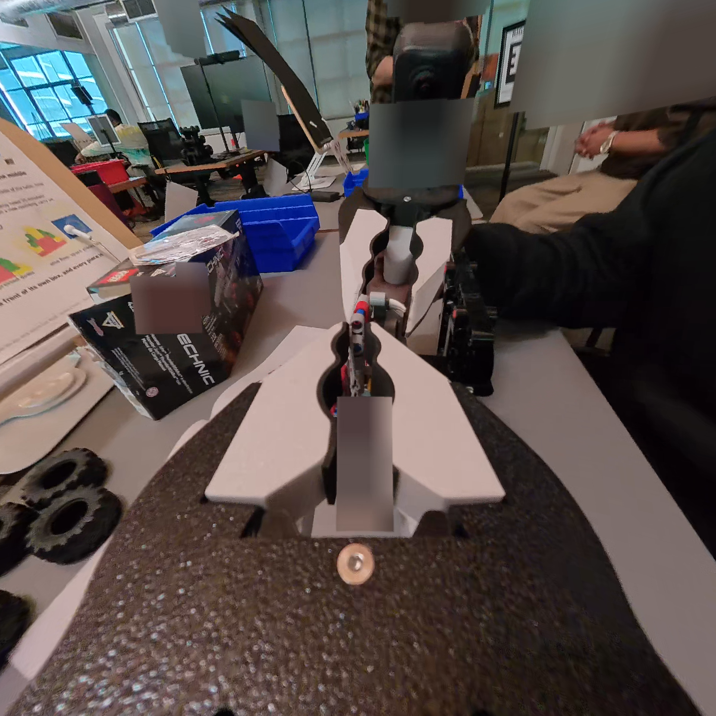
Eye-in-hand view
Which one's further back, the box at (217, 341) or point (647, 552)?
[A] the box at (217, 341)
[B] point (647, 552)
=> [A]
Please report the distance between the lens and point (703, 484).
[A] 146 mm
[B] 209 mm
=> [B]
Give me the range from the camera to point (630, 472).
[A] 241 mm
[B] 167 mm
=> [A]
